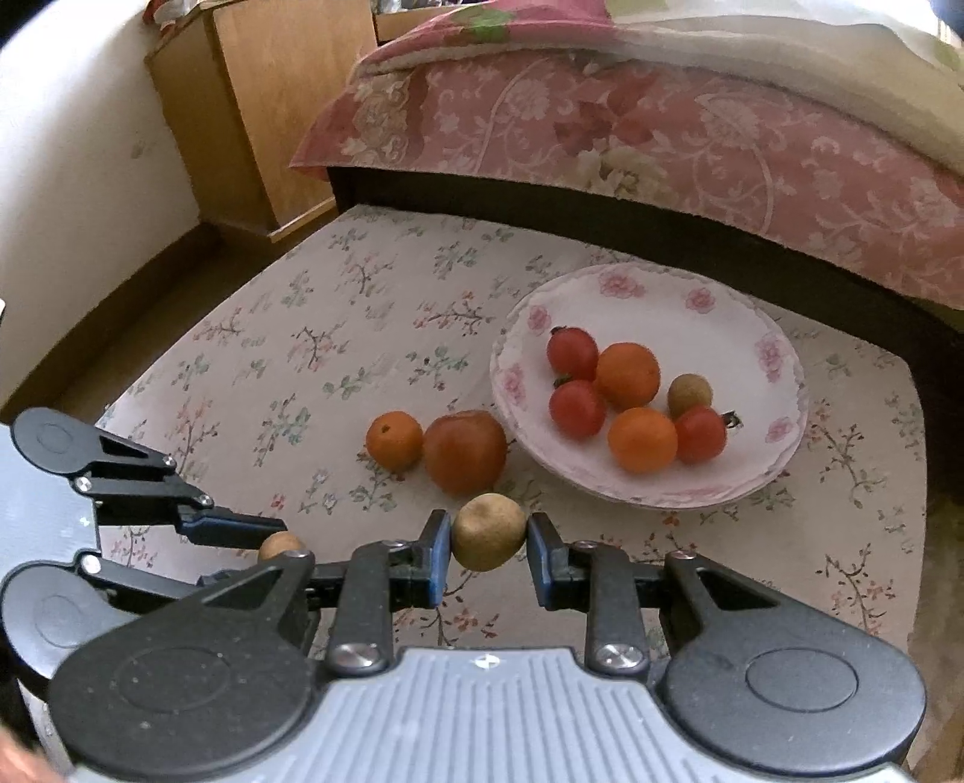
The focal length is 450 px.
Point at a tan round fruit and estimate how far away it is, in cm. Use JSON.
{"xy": [490, 523], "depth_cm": 14.0}
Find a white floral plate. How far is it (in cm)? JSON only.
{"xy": [701, 327], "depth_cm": 27.2}
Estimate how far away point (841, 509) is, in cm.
19.0
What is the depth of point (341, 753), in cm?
3.6
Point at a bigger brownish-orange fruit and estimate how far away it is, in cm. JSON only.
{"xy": [463, 450], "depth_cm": 21.2}
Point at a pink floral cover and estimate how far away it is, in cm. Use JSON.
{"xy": [775, 164], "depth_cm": 22.8}
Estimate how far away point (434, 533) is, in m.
0.12
